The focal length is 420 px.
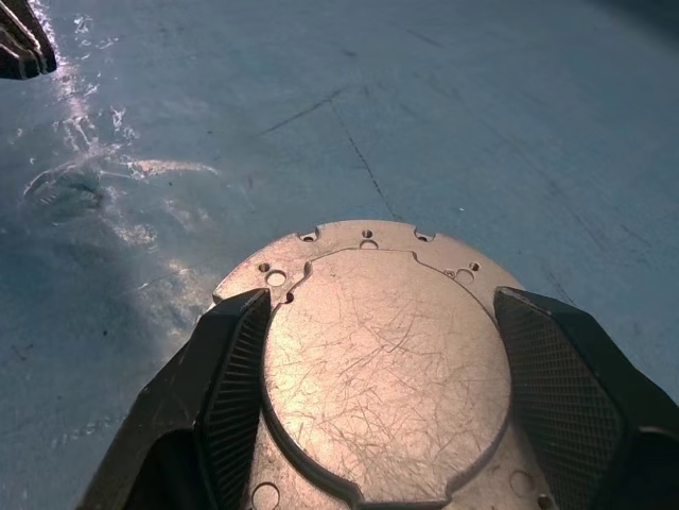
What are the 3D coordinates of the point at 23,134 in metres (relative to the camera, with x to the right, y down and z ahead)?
(-0.137, -0.054, 0.184)

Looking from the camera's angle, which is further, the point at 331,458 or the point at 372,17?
the point at 372,17

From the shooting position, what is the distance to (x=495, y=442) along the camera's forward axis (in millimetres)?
83

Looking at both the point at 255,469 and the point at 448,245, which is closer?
the point at 255,469

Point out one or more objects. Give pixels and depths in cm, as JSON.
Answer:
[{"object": "lid", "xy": [386, 366], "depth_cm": 9.2}]

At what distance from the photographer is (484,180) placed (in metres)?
0.194

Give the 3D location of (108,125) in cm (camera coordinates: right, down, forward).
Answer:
(-10.4, -6.1, 19.4)

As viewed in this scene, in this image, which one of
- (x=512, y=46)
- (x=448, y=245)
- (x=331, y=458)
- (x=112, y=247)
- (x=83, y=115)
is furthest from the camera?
(x=512, y=46)

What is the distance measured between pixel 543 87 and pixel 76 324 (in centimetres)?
27.0

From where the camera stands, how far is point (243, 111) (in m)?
0.210

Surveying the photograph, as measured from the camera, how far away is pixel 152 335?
131 mm

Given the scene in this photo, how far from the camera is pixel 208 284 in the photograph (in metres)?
0.146

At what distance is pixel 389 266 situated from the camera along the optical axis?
111 millimetres

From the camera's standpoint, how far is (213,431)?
6.7 cm

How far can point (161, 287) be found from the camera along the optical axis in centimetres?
14.2

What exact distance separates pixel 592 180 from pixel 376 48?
151 millimetres

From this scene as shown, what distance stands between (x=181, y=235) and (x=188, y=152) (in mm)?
49

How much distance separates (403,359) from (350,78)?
7.58 inches
